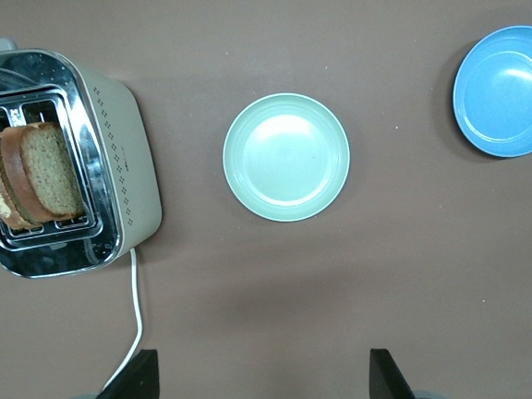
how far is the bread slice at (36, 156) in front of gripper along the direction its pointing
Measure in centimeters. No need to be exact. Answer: 22 cm
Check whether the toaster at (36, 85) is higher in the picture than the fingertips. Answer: Yes
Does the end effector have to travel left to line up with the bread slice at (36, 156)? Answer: Yes
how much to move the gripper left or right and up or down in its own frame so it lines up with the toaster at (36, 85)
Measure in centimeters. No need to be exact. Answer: 26 cm left and 19 cm up
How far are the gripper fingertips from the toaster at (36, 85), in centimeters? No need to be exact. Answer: 39 cm
